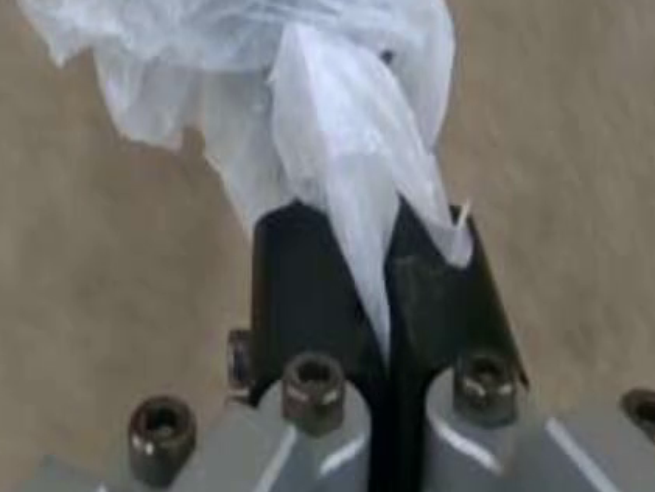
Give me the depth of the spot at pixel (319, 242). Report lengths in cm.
11 centimeters
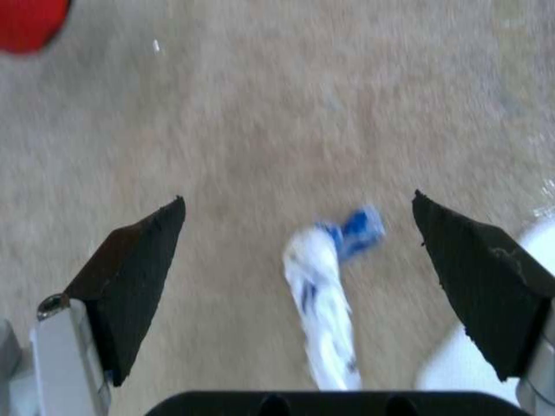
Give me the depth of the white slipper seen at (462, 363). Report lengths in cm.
31 centimeters
